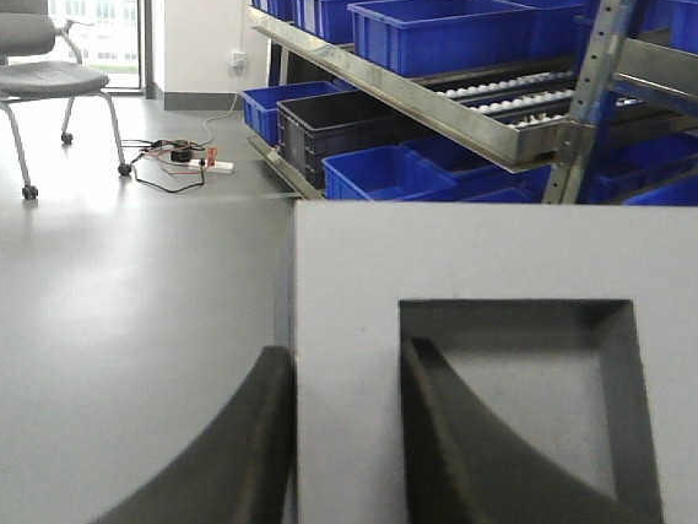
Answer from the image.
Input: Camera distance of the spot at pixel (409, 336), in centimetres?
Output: Close to 12.6 cm.
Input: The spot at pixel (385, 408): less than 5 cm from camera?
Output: nope
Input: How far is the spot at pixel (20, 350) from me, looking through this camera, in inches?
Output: It's about 65.4 in away.
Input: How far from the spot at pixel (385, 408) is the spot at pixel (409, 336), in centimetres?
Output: 1.8 cm or so.
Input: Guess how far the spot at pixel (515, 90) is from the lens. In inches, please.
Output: Approximately 66.8 in.
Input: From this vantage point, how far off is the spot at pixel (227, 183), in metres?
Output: The spot at pixel (227, 183) sits about 2.814 m away.
